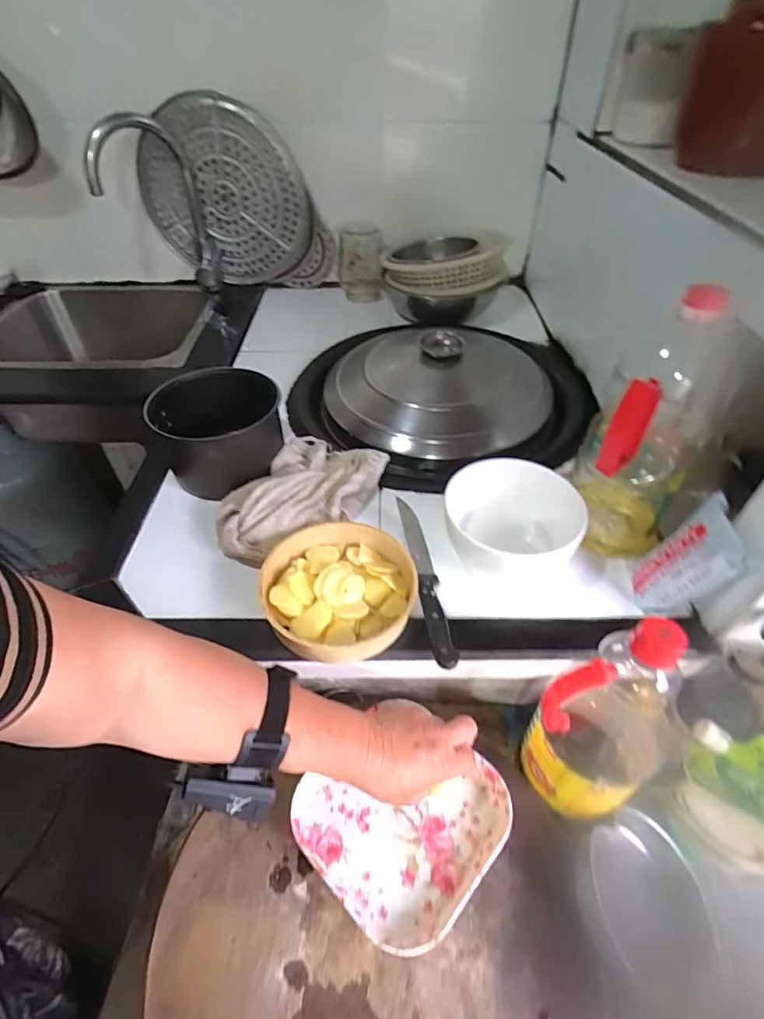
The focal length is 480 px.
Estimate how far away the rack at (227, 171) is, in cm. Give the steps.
Opposite edges: (227, 96), (227, 283)
True span ≈ 38.9 cm
Span in pixels = 283 - 96 = 187 px
Depth = focal length · true span / span in pixels = 480 · 38.9 / 187 = 99.9 cm
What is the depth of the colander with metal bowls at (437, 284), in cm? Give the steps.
Opposite edges: (381, 276), (508, 276)
True span ≈ 26.1 cm
Span in pixels = 508 - 381 = 127 px
Depth = focal length · true span / span in pixels = 480 · 26.1 / 127 = 98.6 cm
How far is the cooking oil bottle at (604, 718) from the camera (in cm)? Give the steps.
Opposite edges: (536, 792), (688, 640)
True span ≈ 19.9 cm
Span in pixels = √((688 - 536)² + (792 - 640)²) = 215 px
Depth = focal length · true span / span in pixels = 480 · 19.9 / 215 = 44.4 cm
